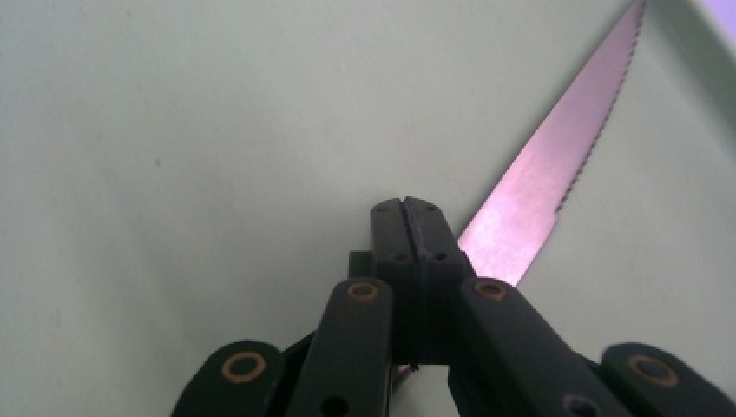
Find a serrated steel knife and give the pixel.
[545, 165]
Is it more than 0.06 m from the camera to the point at [144, 397]? Write 1 for yes and 0 for no.
1
How far apart are the point at [99, 360] and the point at [19, 44] in real space, point to point in m? Number only.
0.106
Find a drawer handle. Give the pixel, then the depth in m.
drawer handle not found
